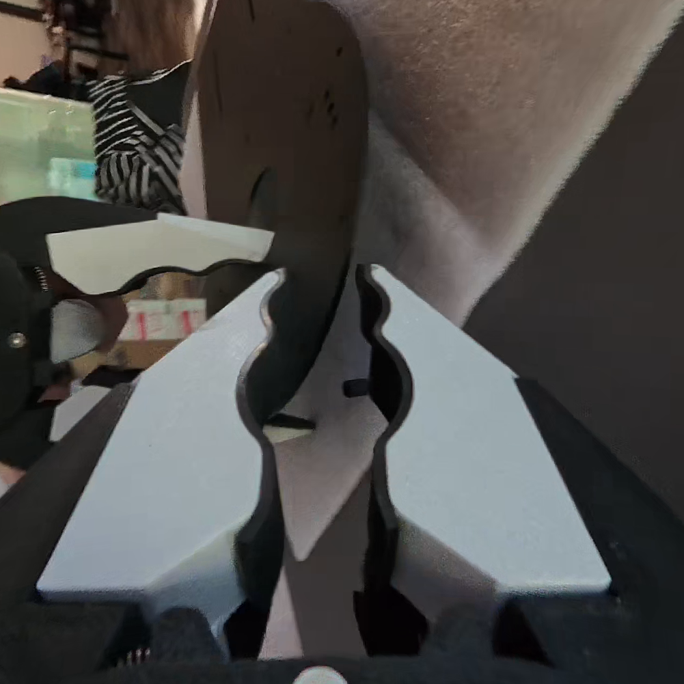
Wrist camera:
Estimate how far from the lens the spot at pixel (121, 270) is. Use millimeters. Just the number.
204
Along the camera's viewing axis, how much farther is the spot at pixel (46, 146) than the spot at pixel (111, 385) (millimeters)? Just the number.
3075
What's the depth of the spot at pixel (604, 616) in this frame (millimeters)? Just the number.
63
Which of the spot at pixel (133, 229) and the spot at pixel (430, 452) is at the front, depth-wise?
spot at pixel (430, 452)
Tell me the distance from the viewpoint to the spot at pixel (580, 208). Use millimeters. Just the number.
125
